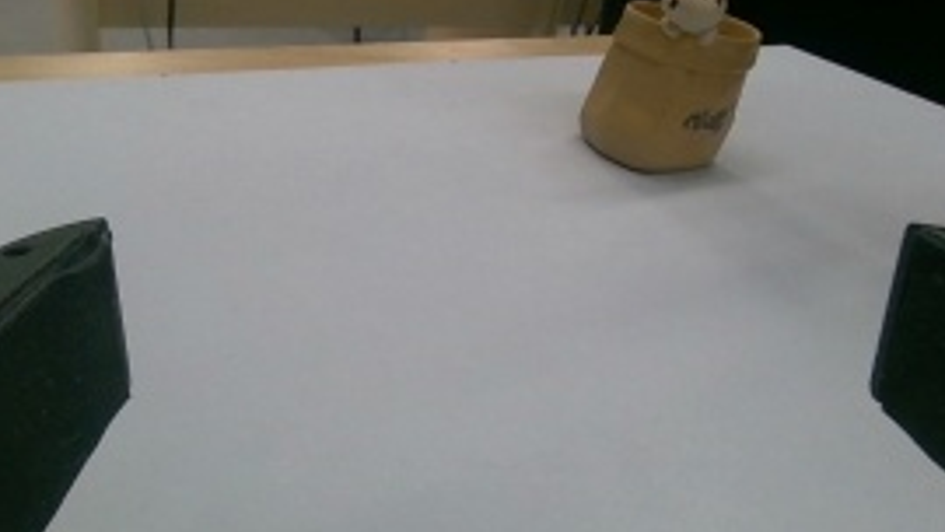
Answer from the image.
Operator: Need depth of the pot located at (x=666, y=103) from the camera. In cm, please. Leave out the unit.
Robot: 39.5
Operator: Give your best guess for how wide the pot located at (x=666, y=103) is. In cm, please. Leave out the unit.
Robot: 7.5
